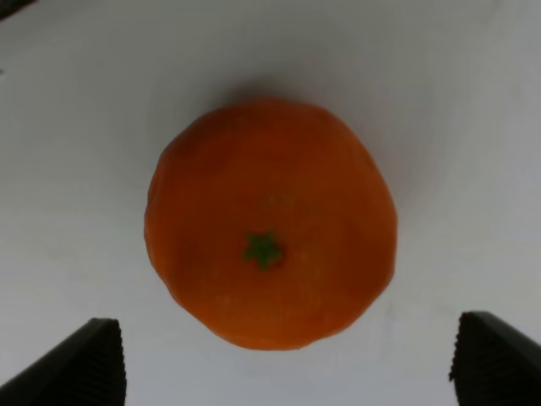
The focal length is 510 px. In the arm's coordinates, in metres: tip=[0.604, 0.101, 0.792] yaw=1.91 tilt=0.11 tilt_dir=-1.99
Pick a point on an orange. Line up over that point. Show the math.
Orange: pixel (270, 222)
Spot straight below the gripper: (290, 311)
Error right in the image ≈ -0.004 m
Error up in the image ≈ 0.024 m
Image right, in the arm's axes = (cos(yaw), sin(yaw)) = (cos(1.91), sin(1.91)) = (-0.333, 0.943)
Image up, in the arm's axes = (-sin(yaw), cos(yaw)) = (-0.943, -0.333)
Move = error right * image right + error up * image up = -0.004 * (-0.333, 0.943) + 0.024 * (-0.943, -0.333) = (-0.021, -0.012) m
Goal = tip + move = (0.604, 0.101) + (-0.021, -0.012) = (0.583, 0.089) m
Distance to move = sqrt((-0.021)^2 + (-0.012)^2) = 0.024 m
Lined up already (within 0.02 m)? 0.024 >= 0.02, so no
